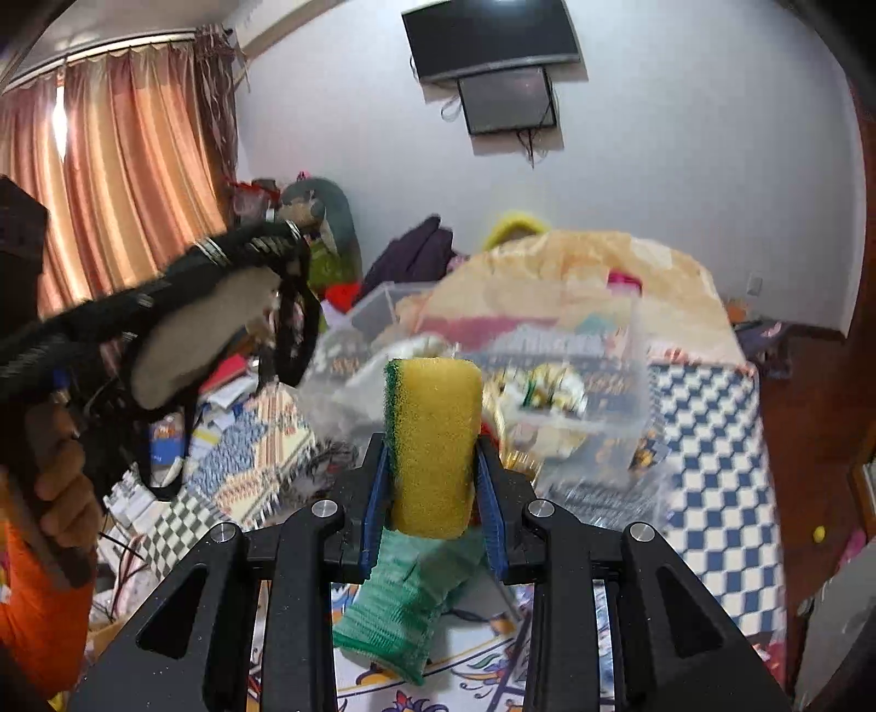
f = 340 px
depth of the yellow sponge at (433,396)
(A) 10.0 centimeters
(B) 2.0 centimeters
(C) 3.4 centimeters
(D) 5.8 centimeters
A
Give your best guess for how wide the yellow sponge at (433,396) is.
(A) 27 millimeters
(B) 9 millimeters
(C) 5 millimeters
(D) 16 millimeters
A
